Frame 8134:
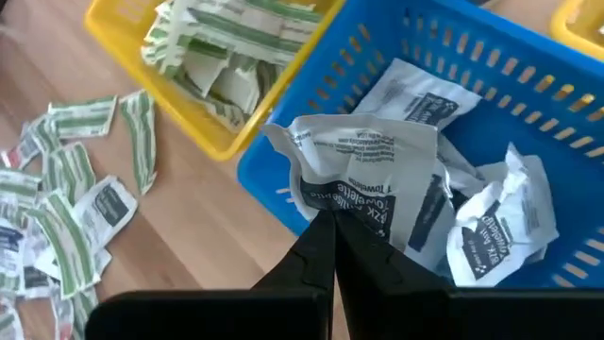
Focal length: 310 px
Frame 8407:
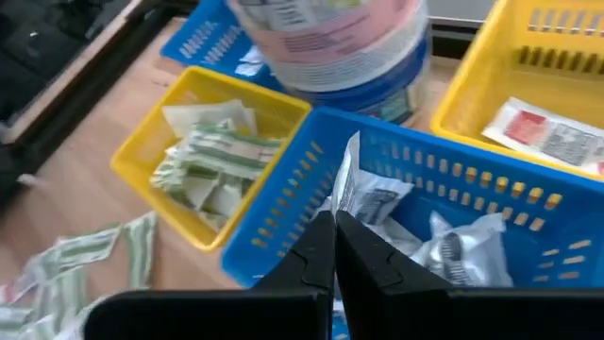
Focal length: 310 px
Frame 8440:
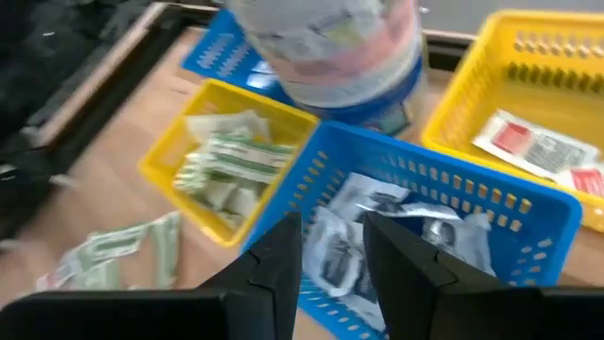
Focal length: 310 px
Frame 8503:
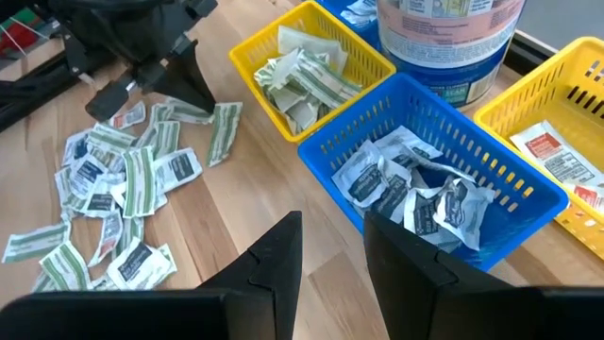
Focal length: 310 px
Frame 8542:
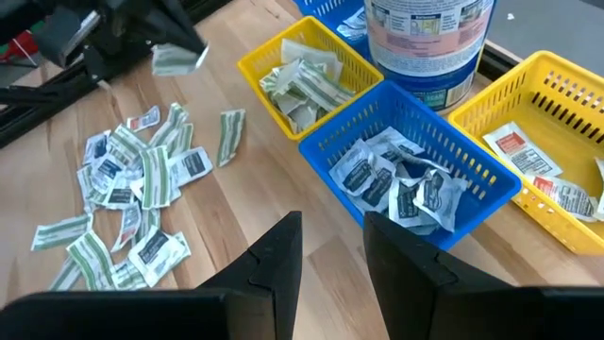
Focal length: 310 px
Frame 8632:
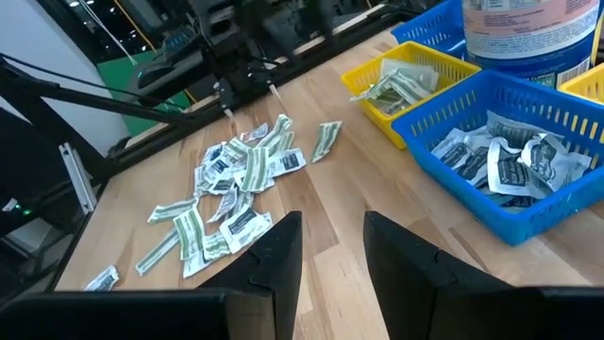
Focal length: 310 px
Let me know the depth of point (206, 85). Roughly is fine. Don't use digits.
ninety-seven centimetres
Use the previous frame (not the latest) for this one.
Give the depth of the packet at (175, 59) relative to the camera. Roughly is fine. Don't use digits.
thirty-one centimetres
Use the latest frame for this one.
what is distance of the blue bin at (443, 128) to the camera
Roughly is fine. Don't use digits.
thirty-one centimetres
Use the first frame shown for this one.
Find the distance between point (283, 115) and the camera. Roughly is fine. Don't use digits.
fourteen centimetres
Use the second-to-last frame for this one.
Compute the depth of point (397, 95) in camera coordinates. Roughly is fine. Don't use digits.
twenty-nine centimetres
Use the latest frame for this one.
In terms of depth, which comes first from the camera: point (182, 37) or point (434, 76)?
point (434, 76)
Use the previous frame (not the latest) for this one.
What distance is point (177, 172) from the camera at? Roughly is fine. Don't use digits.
thirty-nine centimetres
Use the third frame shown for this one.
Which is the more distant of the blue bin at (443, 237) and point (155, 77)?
point (155, 77)
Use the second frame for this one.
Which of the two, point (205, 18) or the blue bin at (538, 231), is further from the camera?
point (205, 18)
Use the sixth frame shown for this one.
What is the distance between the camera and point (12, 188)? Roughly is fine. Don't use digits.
sixty-eight centimetres
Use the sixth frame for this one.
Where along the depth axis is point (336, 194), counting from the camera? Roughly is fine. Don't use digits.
thirty-five centimetres
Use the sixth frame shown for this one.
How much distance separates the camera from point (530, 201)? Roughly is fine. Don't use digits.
twenty-three centimetres
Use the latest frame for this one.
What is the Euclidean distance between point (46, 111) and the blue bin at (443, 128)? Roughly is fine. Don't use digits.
sixty-nine centimetres
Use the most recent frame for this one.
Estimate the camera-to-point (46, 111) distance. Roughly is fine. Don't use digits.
fifty-seven centimetres
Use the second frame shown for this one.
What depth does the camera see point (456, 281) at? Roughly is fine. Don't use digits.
fourteen centimetres
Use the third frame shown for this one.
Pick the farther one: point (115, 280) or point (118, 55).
point (118, 55)
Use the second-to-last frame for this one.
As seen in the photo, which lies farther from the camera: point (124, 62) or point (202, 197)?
point (124, 62)
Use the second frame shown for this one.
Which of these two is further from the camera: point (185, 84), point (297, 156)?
point (185, 84)
